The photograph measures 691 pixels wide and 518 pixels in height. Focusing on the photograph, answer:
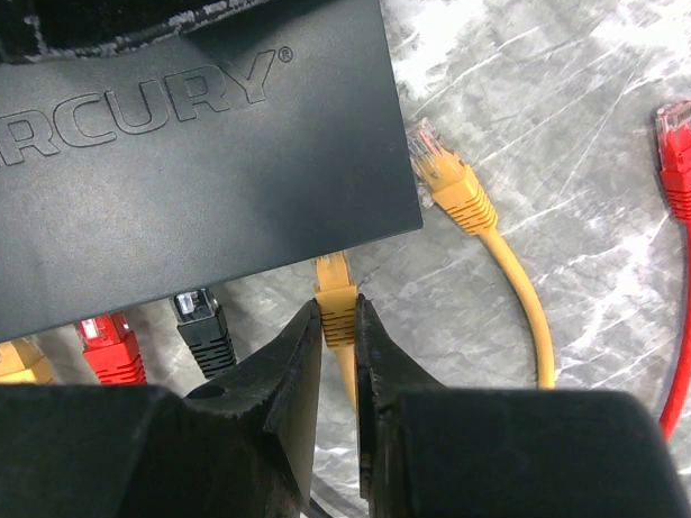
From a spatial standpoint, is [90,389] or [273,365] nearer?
[90,389]

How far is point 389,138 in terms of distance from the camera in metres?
0.118

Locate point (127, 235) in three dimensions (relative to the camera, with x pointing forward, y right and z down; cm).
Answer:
(11.8, -5.8, -0.6)

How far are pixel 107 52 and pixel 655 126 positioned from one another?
17.3 cm

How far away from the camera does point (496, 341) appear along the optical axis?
17.5cm

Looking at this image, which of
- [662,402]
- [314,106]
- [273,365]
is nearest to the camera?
[273,365]

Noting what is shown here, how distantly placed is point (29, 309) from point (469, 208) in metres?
0.132

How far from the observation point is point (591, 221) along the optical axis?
0.537ft

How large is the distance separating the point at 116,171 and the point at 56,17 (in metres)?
0.060

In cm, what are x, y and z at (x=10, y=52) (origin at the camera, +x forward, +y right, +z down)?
(5.6, -4.3, -2.6)

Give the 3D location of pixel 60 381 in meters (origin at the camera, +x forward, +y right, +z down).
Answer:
(0.159, -0.102, 0.044)

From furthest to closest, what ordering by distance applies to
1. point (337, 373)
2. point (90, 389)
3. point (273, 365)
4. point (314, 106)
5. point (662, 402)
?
point (662, 402) > point (337, 373) > point (314, 106) > point (273, 365) > point (90, 389)

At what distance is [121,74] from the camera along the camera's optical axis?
0.107 metres

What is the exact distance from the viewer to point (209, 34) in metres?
0.106

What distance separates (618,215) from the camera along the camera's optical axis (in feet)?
0.538

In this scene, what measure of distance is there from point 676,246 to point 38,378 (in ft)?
0.777

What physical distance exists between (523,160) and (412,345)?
0.079 meters

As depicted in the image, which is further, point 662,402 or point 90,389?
point 662,402

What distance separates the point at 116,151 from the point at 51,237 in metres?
0.029

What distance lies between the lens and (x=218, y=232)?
12.1cm

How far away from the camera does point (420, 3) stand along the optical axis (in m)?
0.133

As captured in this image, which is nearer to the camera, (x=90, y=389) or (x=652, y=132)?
(x=90, y=389)

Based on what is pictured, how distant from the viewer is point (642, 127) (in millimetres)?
154
